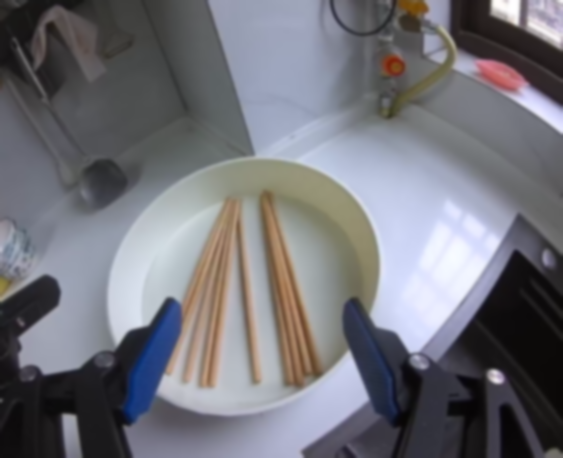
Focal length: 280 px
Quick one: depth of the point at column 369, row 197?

About 0.388 meters

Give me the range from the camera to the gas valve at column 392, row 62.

About 0.360 meters

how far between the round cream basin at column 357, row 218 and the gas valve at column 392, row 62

About 0.274 meters

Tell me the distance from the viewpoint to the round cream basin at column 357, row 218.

About 0.292 meters

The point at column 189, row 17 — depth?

About 0.280 meters

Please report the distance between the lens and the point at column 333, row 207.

About 0.334 meters

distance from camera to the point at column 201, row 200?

About 0.376 meters

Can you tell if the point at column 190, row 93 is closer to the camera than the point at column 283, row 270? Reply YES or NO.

NO

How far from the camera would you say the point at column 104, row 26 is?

About 0.300 meters

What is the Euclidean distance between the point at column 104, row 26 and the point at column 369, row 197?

About 0.502 meters

